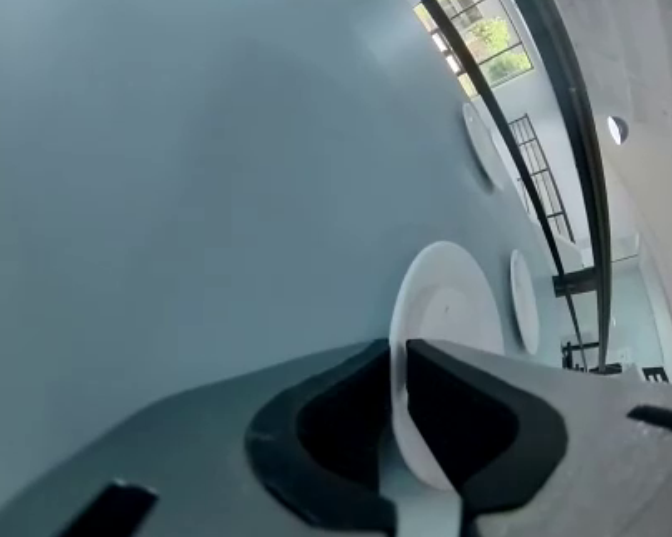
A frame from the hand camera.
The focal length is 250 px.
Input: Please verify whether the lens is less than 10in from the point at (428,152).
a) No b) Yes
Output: b
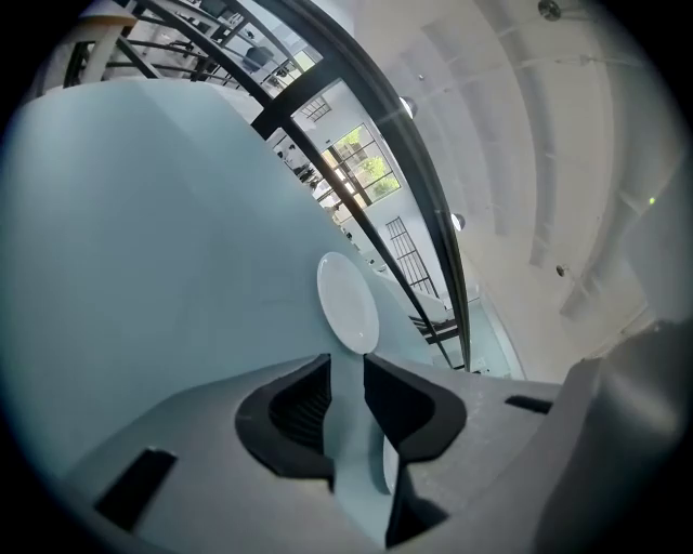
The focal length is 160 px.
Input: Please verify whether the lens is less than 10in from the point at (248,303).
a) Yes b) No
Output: a
